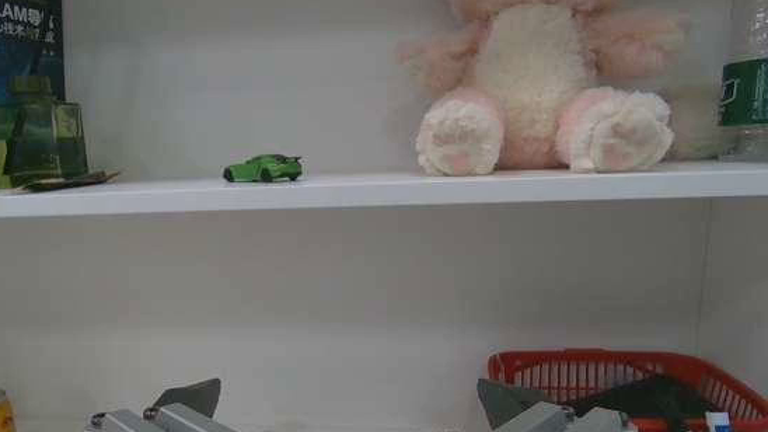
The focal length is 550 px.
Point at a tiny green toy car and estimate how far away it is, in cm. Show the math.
Position in the image: (262, 167)
Endpoints: (224, 169), (302, 169)
Span in pixels = 302 - 224 = 78 px
Actual span: about 7.6 cm
Distance from the camera = focal length * actual span / span in pixels = 550 * 7.6 / 78 = 53.6 cm
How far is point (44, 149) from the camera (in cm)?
58.2
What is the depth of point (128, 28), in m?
0.672
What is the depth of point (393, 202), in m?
0.438
